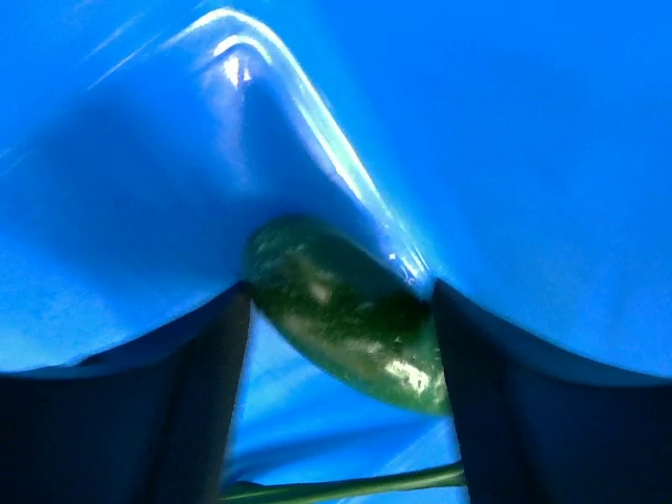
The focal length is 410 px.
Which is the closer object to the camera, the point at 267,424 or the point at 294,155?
the point at 294,155

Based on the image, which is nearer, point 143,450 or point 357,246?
point 143,450

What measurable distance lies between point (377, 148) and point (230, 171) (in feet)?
0.166

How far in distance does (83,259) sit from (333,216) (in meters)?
0.085

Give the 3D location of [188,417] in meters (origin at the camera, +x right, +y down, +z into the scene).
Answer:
(-0.032, 0.038, 0.083)

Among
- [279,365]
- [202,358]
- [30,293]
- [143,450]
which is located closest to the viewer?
[143,450]

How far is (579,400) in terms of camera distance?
5.3 centimetres

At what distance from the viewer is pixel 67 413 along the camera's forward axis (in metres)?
0.048

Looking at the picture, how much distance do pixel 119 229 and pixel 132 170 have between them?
0.020 metres

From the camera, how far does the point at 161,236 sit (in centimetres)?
13.5

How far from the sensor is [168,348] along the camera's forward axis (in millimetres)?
81

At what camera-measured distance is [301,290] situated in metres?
0.129

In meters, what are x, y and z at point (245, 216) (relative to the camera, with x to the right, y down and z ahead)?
(-0.033, -0.007, 0.142)

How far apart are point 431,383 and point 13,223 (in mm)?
135

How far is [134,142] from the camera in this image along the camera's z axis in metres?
0.120

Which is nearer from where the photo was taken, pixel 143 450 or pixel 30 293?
pixel 143 450

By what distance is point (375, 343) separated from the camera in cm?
12.7

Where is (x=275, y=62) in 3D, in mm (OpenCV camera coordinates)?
(-20, -52, 123)

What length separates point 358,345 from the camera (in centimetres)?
12.7

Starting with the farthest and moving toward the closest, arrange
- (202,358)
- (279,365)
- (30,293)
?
(279,365) → (30,293) → (202,358)

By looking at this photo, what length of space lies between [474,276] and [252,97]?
11.9 cm

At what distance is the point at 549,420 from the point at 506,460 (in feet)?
0.071

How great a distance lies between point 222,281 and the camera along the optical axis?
150mm
